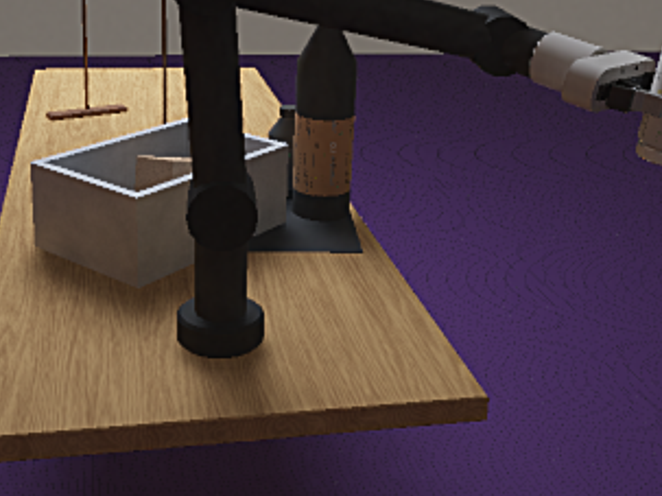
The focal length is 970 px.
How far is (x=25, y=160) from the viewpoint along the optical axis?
1642 millimetres

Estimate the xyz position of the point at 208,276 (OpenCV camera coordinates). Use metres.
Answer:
(-0.132, 0.030, 1.044)

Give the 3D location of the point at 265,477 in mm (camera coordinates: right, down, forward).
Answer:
(-138, 475, 2071)

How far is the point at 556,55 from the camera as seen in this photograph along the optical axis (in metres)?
1.105

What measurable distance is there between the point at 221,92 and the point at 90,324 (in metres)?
0.332

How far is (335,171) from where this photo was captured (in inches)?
55.90

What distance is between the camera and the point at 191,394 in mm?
994

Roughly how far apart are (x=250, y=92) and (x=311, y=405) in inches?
50.07

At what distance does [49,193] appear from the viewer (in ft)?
4.132

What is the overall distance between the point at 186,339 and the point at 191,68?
0.976 feet

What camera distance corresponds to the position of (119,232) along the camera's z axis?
3.935ft

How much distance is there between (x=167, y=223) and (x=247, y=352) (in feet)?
0.775

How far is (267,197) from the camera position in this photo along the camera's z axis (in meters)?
1.383

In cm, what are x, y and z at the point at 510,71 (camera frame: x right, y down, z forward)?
(21.5, -21.3, 116.3)

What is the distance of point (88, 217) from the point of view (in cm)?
122.6

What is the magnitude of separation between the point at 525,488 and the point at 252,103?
986 mm

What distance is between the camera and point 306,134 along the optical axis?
140.1 cm
